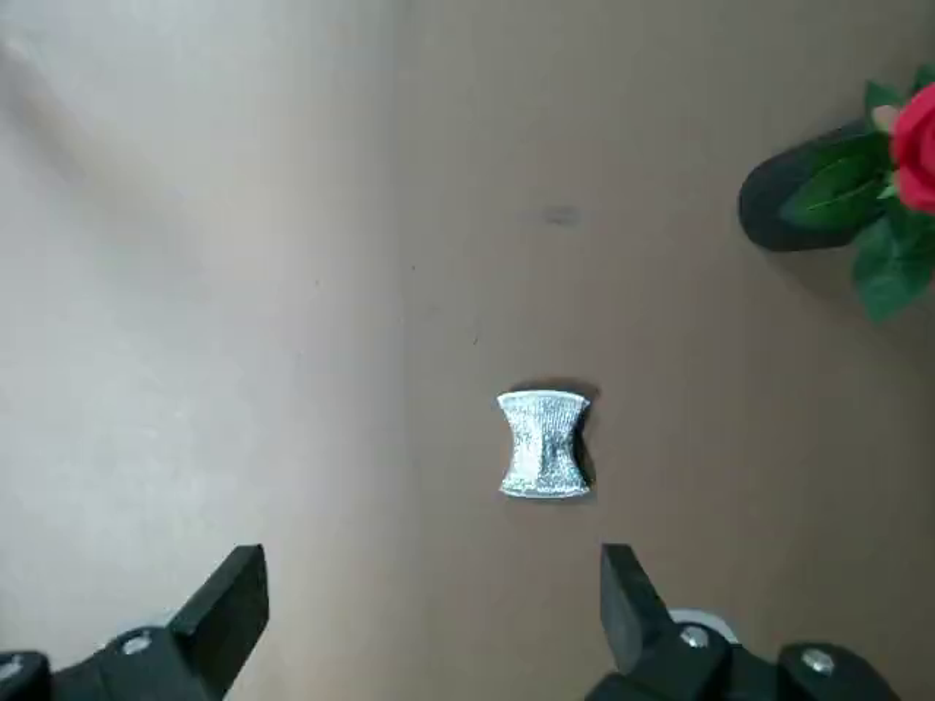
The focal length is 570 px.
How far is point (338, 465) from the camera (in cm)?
62.3
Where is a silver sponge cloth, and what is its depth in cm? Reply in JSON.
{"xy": [544, 416], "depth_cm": 59.0}
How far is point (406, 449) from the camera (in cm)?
61.9
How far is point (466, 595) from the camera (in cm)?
63.5
